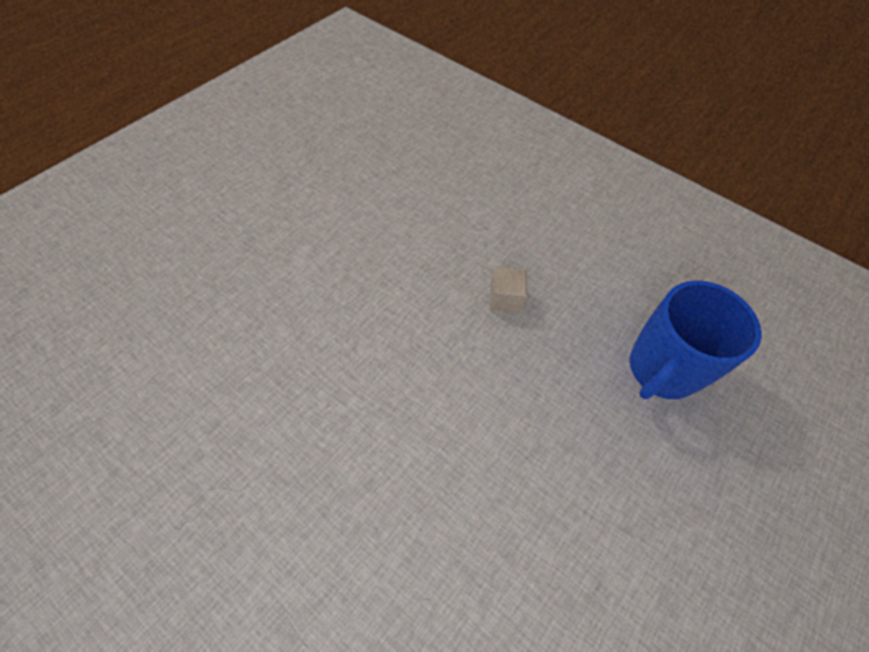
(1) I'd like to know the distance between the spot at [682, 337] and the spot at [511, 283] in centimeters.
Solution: 17.3
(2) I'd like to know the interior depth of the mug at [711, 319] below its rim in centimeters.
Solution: 8.1
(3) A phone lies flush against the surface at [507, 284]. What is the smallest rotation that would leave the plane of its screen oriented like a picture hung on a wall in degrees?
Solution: 90
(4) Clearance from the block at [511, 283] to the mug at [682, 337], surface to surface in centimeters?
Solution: 10.8
